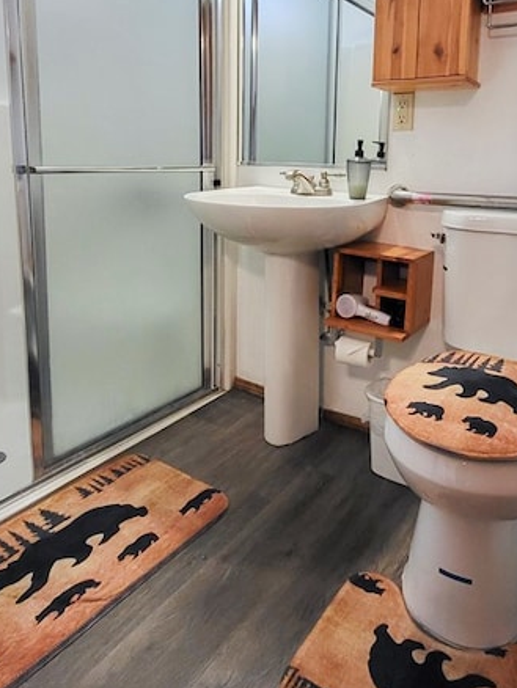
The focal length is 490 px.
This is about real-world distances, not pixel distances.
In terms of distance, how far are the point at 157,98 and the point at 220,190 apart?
15.0 inches

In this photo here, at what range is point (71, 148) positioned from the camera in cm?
142

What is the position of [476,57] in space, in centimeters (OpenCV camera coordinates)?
(62, -82, 120)

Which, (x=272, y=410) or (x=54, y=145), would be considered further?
(x=272, y=410)

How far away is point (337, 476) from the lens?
164 cm

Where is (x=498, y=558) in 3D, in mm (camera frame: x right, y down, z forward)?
(492, 411, 1069)

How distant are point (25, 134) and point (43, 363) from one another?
673mm

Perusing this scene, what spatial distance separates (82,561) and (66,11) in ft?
4.77

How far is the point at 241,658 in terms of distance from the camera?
1.14 m

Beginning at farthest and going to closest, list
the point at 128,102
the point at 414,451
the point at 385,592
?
the point at 128,102
the point at 385,592
the point at 414,451

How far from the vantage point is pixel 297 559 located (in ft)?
4.44

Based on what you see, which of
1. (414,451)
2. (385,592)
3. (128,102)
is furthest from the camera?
(128,102)

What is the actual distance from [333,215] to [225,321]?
88 centimetres

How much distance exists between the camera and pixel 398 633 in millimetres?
1162

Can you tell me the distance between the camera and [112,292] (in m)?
1.69

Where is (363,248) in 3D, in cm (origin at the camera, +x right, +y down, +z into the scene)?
(34, -32, 152)

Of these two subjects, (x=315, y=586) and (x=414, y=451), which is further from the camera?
(x=315, y=586)

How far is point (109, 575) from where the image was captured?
1.33 m

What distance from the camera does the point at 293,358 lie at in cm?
168

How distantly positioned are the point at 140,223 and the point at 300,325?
0.65 meters

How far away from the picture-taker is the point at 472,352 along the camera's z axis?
1.30 metres

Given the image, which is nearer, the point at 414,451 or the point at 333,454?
the point at 414,451

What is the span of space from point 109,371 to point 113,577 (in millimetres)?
651
